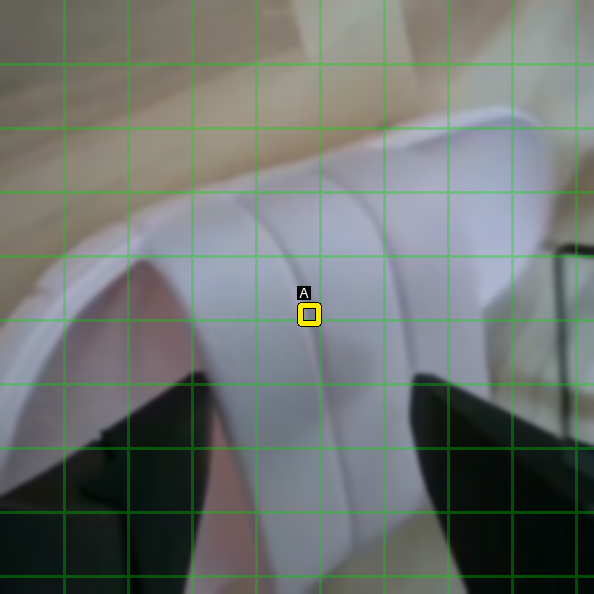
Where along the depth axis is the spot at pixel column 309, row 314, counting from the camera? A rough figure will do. 4 inches
